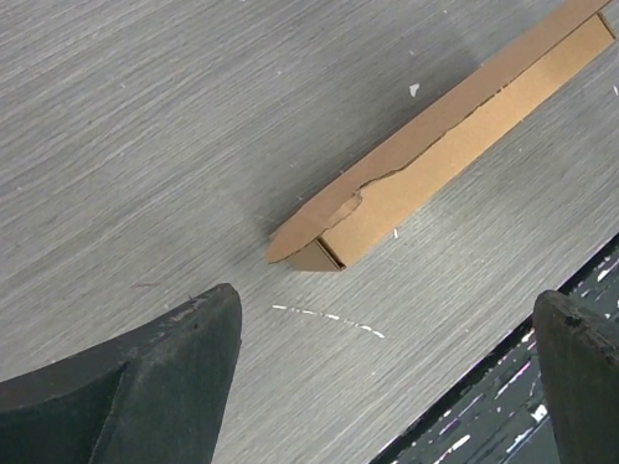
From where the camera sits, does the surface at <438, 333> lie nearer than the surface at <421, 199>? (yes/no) No
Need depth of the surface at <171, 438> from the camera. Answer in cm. Around 10.7 centimetres
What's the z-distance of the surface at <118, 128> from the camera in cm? Around 34.9 centimetres
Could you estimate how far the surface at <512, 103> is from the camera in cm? Around 24.9 centimetres
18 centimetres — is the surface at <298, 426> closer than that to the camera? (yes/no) No
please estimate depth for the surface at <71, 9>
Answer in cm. Around 34.8 centimetres
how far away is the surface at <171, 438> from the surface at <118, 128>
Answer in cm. Around 27.8 centimetres
